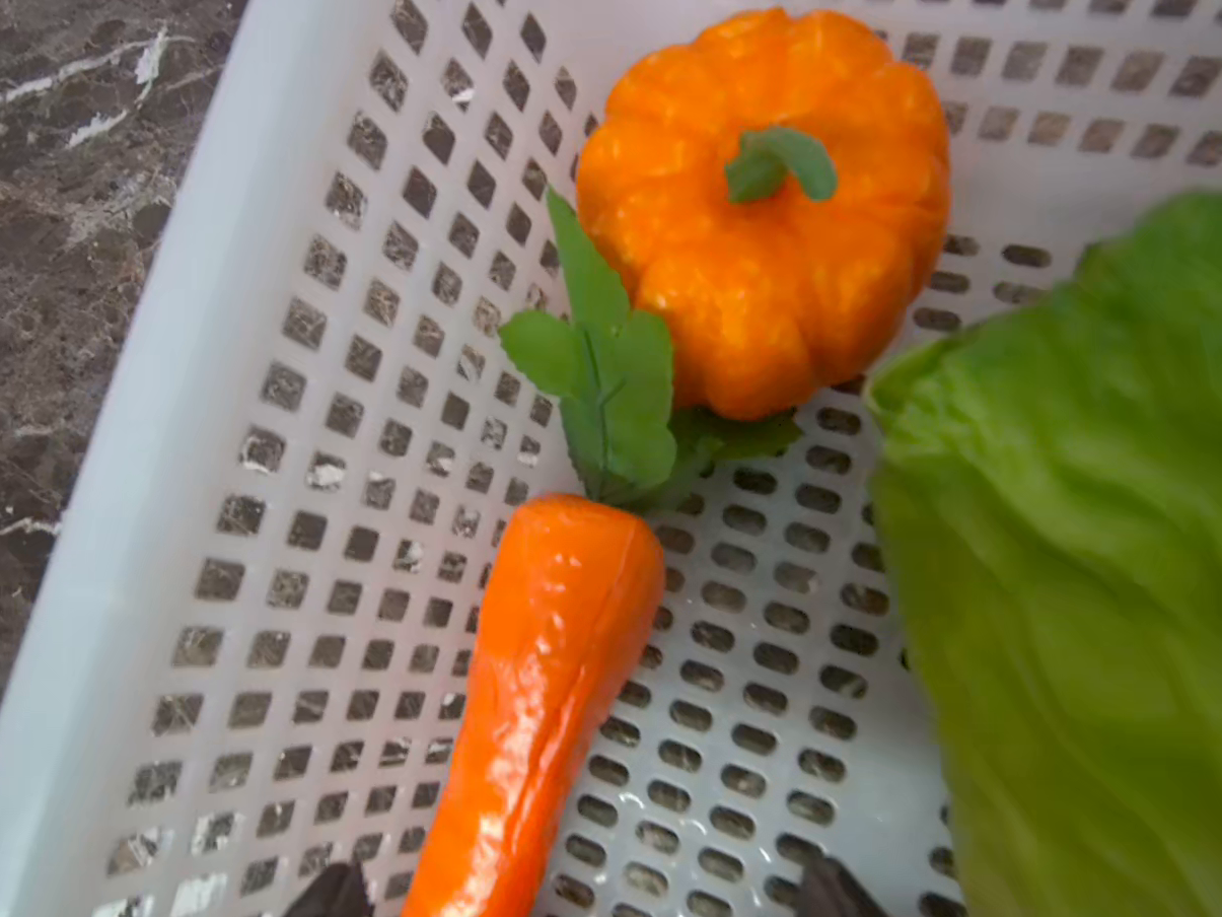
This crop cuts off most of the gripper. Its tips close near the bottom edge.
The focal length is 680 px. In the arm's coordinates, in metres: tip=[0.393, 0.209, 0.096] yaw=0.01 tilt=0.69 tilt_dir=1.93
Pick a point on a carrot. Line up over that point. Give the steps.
Carrot: pixel (548, 703)
Spot straight below the gripper: (655, 785)
Error right in the picture ≈ -0.018 m
Error up in the picture ≈ 0.020 m
Picture right, in the arm's axes = (cos(yaw), sin(yaw)) = (cos(0.01), sin(0.01)) = (1.000, 0.010)
Picture up, in the arm's axes = (-sin(yaw), cos(yaw)) = (-0.010, 1.000)
Move = error right × picture right + error up × picture up = -0.018 × (1.000, 0.010) + 0.020 × (-0.010, 1.000) = (-0.018, 0.020) m
New position = tip + move = (0.393, 0.209) + (-0.018, 0.020) = (0.375, 0.229) m
Length of the move = √((-0.018)² + 0.020²) = 0.027 m
Already lined up (within 0.02 m)? 0.027 ≥ 0.02, so no
